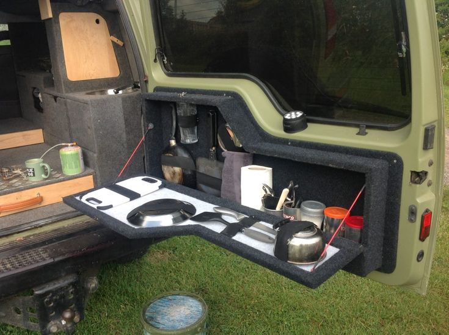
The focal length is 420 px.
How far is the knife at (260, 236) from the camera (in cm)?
144.1
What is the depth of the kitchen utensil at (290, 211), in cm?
158.0
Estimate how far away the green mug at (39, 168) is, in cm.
229.7
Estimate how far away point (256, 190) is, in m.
1.715
